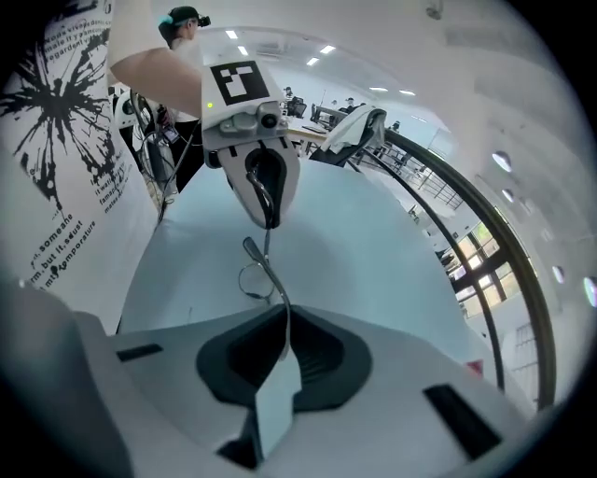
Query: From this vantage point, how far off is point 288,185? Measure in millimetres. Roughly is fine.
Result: 166 millimetres
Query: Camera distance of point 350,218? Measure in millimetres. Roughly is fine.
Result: 385 millimetres
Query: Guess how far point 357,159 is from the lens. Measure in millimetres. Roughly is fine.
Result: 3566 millimetres
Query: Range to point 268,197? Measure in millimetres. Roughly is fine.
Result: 157 millimetres
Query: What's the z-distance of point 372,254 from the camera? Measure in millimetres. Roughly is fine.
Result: 314 millimetres
